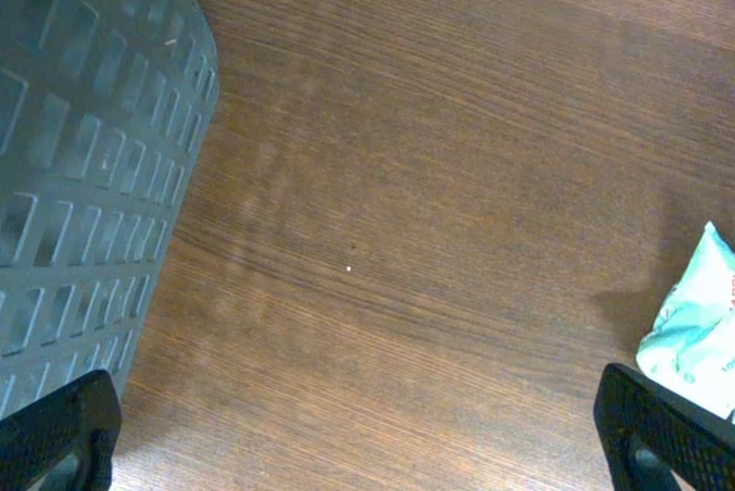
Q1. Which direction, left or right, aligns the end effector with the white bag at [732, 306]? Format: JSON
A1. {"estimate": "right"}

Q2. Along the gripper's pointing direction, would the white bag at [732, 306] lie beyond a 100 mm advance? Format: JSON
A2. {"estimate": true}

